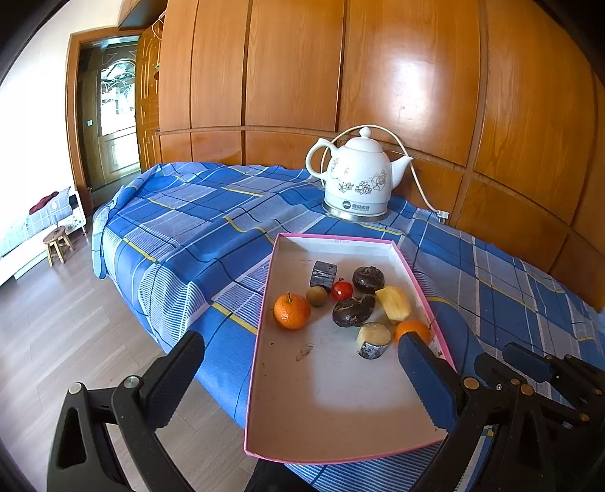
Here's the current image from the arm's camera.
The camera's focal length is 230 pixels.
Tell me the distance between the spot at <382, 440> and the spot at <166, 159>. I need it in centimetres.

151.7cm.

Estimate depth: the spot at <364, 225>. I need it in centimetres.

45.2cm.

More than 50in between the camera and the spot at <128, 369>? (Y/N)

N.

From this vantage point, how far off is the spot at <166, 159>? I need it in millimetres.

1120mm.

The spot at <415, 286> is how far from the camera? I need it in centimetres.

27.4cm.

